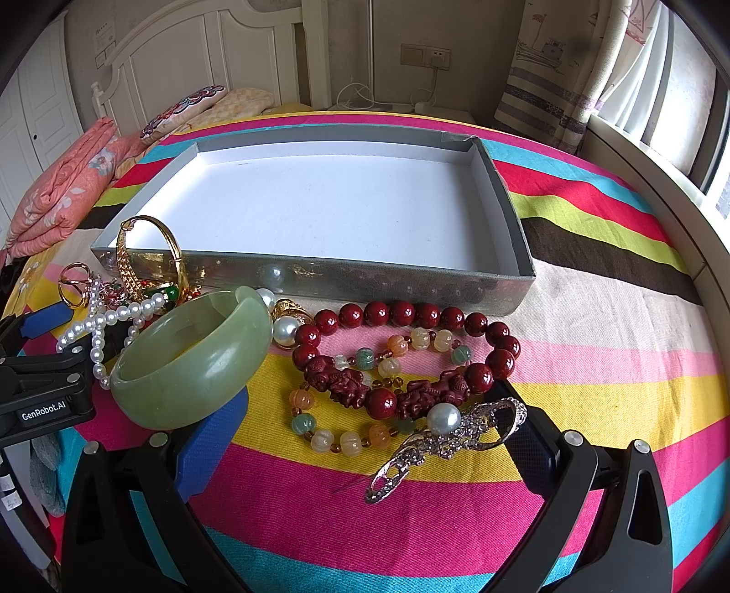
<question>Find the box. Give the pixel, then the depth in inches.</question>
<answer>(506, 205), 5.8 inches</answer>
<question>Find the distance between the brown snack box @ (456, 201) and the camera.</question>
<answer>Not found.</answer>
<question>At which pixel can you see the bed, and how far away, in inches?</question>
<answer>(594, 329), 5.0 inches</answer>
